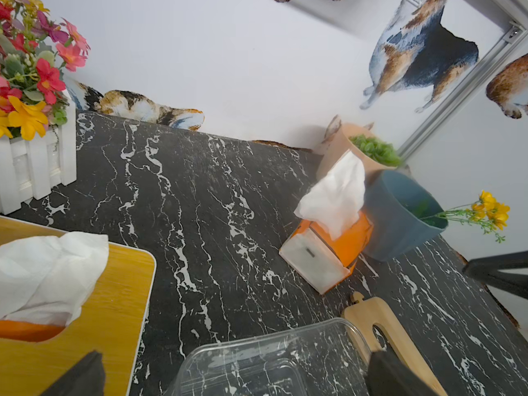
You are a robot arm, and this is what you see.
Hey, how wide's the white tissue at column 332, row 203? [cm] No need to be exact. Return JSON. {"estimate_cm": 8}
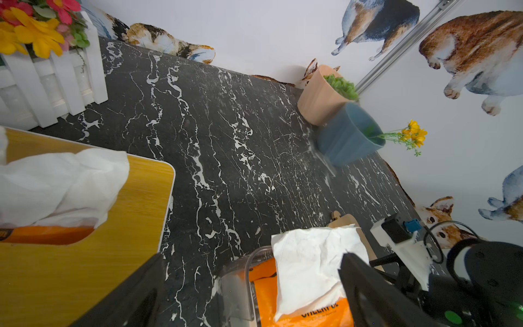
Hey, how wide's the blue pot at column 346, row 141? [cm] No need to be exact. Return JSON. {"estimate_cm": 16}
